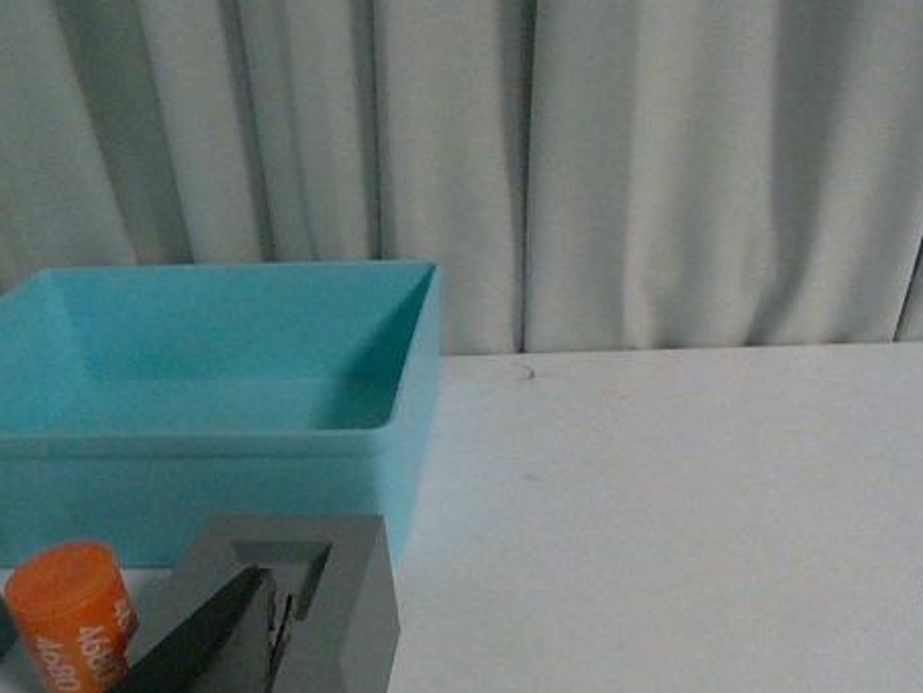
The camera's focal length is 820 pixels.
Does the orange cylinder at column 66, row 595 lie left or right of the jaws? Left.
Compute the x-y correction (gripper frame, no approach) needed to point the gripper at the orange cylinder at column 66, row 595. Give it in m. Left 0.203 m / down 0.188 m.
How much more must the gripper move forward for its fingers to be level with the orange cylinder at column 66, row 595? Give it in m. About 0.187 m.
